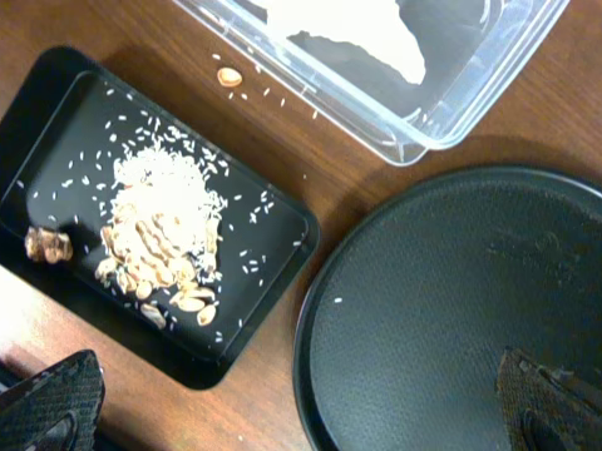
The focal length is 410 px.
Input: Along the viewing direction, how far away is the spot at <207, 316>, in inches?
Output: Close to 15 inches.
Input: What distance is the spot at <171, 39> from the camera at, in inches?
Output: Estimated at 14 inches.
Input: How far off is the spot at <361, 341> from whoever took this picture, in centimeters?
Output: Close to 38 centimeters.
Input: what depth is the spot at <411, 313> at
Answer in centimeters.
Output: 38 centimeters, roughly.
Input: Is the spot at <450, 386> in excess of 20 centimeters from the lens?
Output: yes
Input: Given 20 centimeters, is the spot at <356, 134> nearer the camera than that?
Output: no
